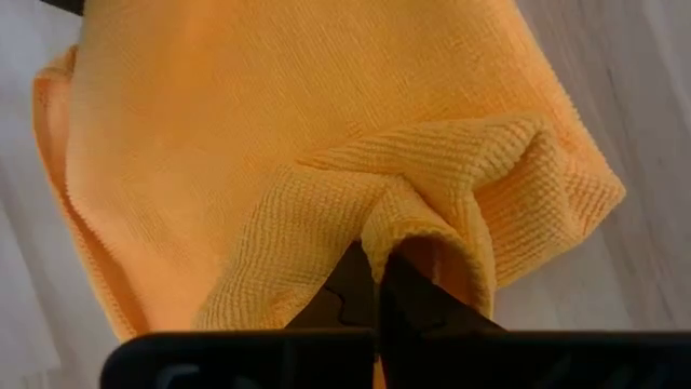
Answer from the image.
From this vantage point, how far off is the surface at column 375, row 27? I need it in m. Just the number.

0.112

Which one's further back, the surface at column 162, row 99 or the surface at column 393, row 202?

surface at column 162, row 99

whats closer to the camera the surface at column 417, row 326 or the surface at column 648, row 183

surface at column 417, row 326

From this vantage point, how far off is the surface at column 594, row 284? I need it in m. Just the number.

0.103

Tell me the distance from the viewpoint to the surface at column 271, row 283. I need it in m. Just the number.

0.112

